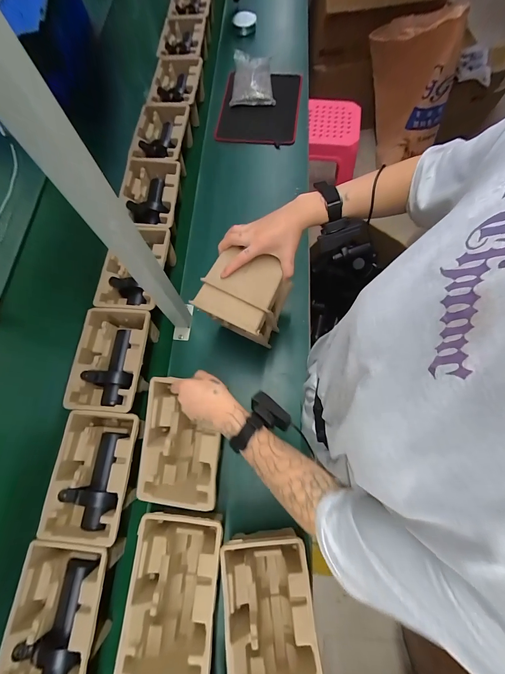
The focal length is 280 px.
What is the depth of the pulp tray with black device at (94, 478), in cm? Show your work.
Edge pixels: (103, 411), (75, 544)
Physical size ≈ 27.9 cm
Size in pixels = sqrt((103 - 75)^2 + (544 - 411)^2) = 136 px
Depth = focal length * physical size / size in pixels = 280 * 27.9 / 136 = 57.4 cm
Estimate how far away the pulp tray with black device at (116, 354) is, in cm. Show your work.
Edge pixels: (127, 308), (98, 410)
Physical size ≈ 24.4 cm
Size in pixels = sqrt((127 - 98)^2 + (410 - 308)^2) = 106 px
Depth = focal length * physical size / size in pixels = 280 * 24.4 / 106 = 64.5 cm
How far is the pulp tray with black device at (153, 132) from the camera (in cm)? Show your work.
Edge pixels: (129, 156), (188, 106)
Physical size ≈ 22.0 cm
Size in pixels = sqrt((188 - 129)^2 + (156 - 106)^2) = 77 px
Depth = focal length * physical size / size in pixels = 280 * 22.0 / 77 = 80.0 cm
